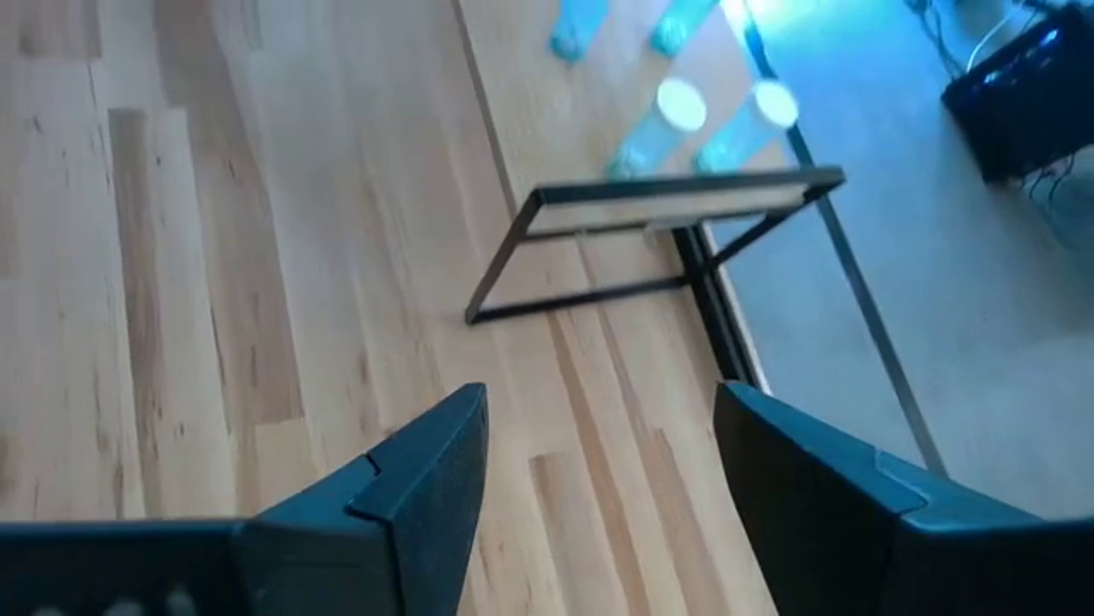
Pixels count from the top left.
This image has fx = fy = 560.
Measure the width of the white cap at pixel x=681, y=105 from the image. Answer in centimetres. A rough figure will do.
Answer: My estimate is 3cm.
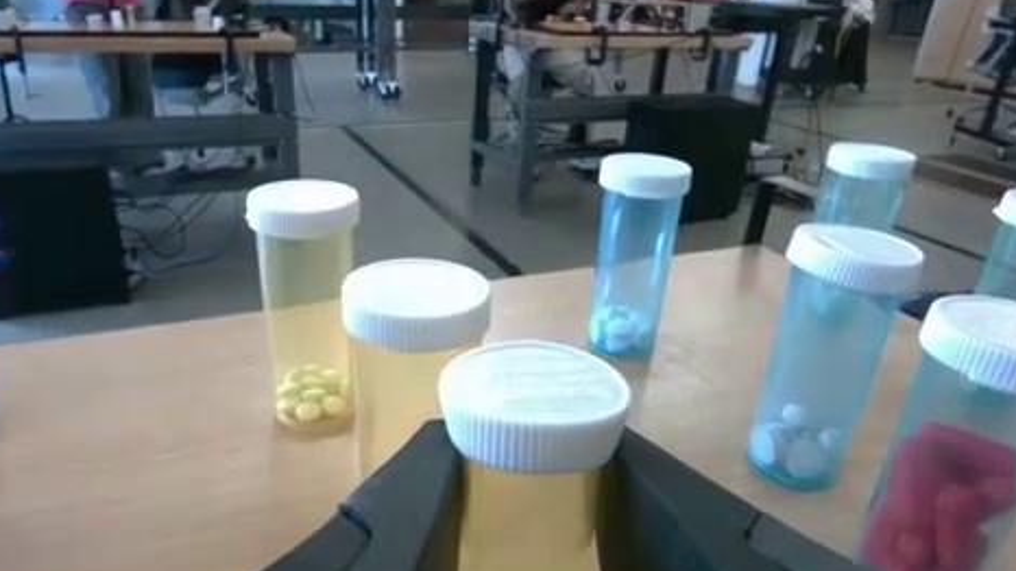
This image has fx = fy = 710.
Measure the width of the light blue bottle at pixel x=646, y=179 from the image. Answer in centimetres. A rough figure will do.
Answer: My estimate is 2cm.
